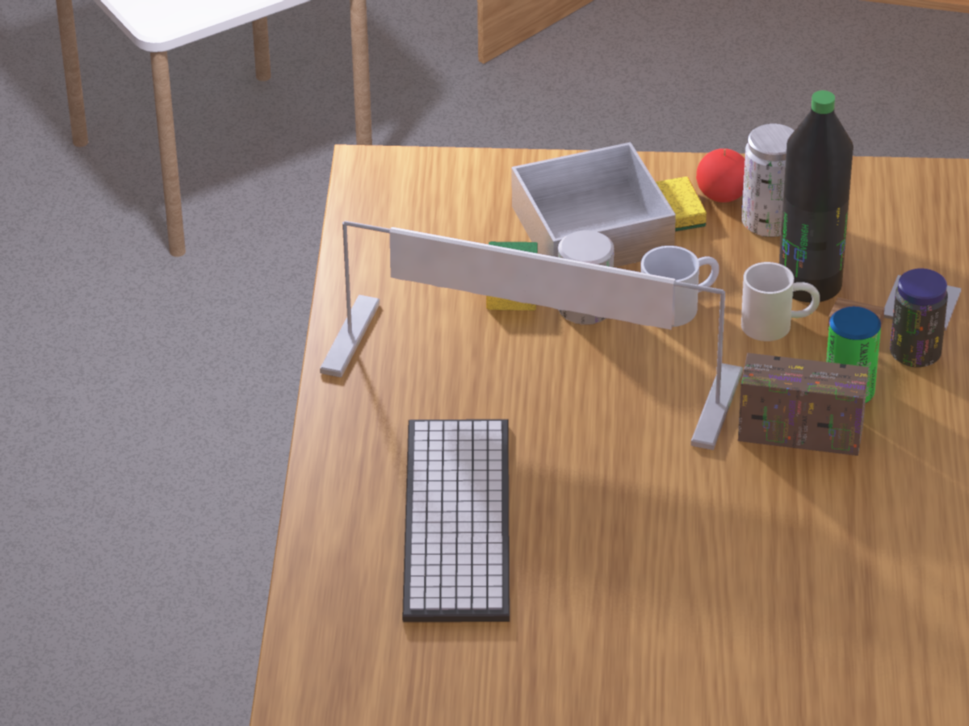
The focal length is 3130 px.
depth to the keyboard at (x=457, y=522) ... 3.90 metres
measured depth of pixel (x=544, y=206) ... 4.40 metres
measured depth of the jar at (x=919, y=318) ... 4.07 metres
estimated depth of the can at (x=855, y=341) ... 4.00 metres
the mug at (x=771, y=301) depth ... 4.13 metres
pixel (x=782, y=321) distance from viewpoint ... 4.16 metres
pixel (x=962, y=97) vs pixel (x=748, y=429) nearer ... pixel (x=748, y=429)
